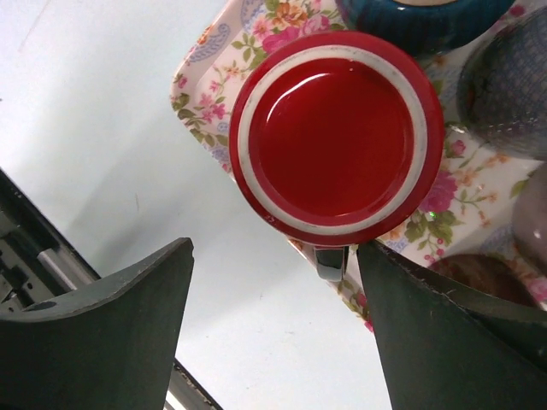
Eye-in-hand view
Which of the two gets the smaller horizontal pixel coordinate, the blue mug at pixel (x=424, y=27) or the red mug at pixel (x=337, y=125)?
The red mug
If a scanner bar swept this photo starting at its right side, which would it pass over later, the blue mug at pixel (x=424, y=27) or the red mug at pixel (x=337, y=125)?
The red mug
